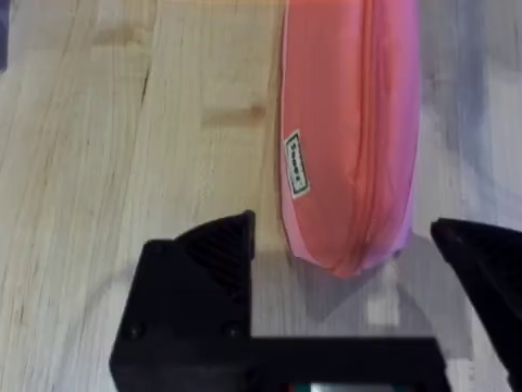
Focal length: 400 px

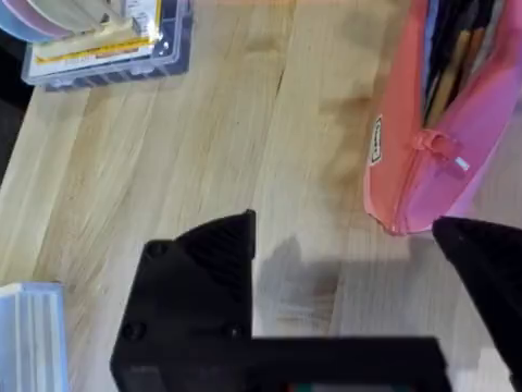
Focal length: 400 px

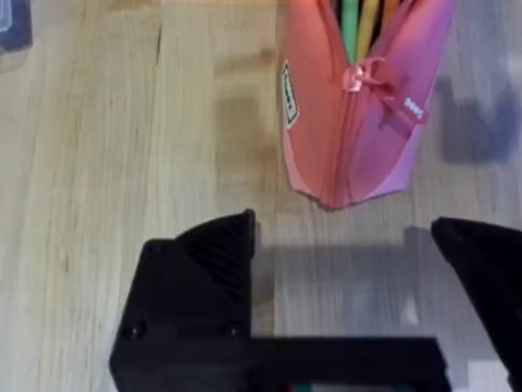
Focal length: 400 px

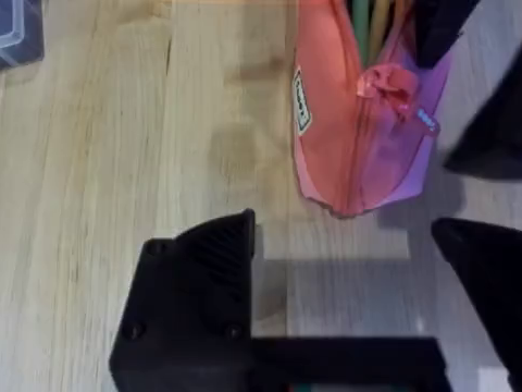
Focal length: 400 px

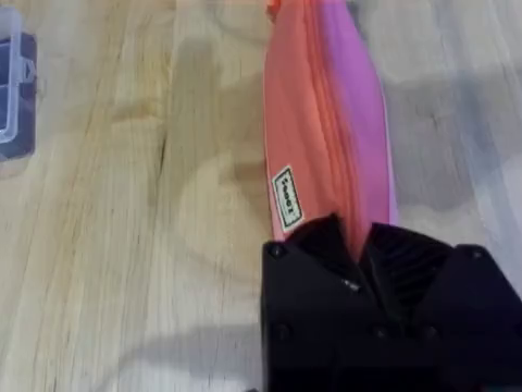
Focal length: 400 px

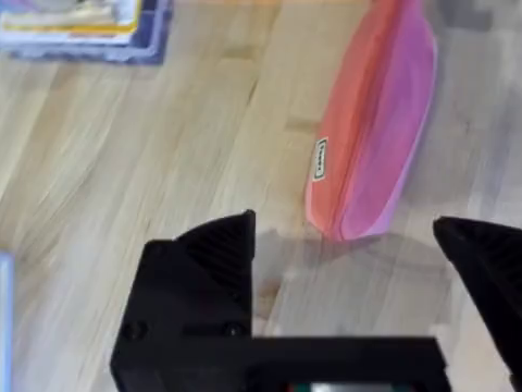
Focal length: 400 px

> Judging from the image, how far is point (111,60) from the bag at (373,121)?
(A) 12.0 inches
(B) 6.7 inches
A
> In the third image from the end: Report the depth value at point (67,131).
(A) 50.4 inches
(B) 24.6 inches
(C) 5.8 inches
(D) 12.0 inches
D
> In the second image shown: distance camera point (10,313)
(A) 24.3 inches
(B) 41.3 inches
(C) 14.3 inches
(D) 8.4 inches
C
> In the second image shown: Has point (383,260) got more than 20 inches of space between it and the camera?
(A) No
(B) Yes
A
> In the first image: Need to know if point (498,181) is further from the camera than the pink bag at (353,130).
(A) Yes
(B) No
A
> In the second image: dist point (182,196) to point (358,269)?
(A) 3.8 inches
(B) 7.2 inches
B
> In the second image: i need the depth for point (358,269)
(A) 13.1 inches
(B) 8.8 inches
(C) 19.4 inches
A
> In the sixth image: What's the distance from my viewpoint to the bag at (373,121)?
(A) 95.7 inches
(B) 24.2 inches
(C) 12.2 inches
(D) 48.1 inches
C
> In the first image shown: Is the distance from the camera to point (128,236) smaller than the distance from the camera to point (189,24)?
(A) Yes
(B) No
A
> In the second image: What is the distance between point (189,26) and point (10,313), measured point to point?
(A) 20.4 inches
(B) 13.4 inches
B
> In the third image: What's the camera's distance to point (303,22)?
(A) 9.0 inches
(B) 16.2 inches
A
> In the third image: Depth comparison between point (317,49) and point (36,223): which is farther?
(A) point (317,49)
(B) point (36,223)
B
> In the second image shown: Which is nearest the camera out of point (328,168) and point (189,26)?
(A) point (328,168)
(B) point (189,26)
A
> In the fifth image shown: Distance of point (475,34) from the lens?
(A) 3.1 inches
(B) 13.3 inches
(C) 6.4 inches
B
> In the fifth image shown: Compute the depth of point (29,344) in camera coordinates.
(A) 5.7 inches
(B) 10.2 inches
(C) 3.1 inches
B
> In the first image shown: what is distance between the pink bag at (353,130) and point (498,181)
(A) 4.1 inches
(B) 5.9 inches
B
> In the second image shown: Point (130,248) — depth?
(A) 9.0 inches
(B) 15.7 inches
B
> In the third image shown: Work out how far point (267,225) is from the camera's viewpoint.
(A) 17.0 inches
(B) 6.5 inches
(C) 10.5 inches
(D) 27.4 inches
C
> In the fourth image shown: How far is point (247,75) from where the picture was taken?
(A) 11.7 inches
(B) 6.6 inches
A
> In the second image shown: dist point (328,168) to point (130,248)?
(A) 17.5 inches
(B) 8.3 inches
B
